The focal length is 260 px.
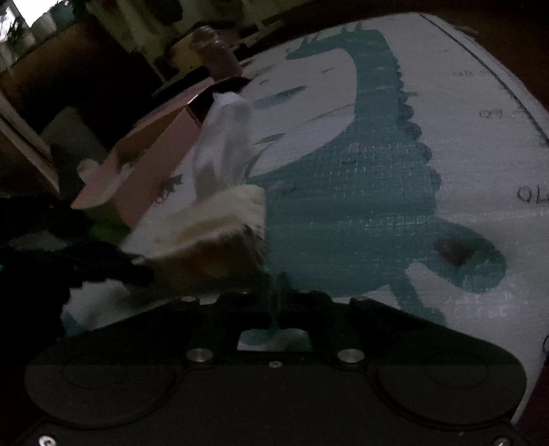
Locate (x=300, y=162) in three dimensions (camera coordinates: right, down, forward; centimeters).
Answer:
(2.4, -5.8, 24.4)

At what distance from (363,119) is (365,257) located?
160 mm

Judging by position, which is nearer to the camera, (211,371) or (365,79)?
(211,371)

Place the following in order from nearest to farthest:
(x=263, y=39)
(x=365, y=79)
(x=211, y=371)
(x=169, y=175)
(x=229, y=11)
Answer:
1. (x=211, y=371)
2. (x=365, y=79)
3. (x=169, y=175)
4. (x=263, y=39)
5. (x=229, y=11)

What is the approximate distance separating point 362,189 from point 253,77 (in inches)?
19.83

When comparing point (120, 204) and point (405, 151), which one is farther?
point (120, 204)

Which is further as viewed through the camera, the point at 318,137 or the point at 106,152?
the point at 106,152

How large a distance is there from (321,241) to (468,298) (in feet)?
0.35

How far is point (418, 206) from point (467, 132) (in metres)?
0.10

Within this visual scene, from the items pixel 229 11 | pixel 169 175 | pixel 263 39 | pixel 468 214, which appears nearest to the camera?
pixel 468 214

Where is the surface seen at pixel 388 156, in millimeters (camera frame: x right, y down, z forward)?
(94, -55, 194)

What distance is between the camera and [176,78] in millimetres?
1172

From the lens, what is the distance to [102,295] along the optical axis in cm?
27.7

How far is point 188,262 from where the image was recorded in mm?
194

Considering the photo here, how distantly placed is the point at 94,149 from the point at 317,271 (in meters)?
1.39

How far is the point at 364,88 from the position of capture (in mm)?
284

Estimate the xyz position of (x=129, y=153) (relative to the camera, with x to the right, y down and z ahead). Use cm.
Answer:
(-39.4, -18.3, 58.8)

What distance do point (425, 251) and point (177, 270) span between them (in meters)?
0.19

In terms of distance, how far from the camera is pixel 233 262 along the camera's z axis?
18.5 centimetres

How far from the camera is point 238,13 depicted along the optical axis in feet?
3.66

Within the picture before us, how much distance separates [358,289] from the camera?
14.2 cm

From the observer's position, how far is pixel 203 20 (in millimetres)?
892

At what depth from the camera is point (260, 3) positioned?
1.08 metres
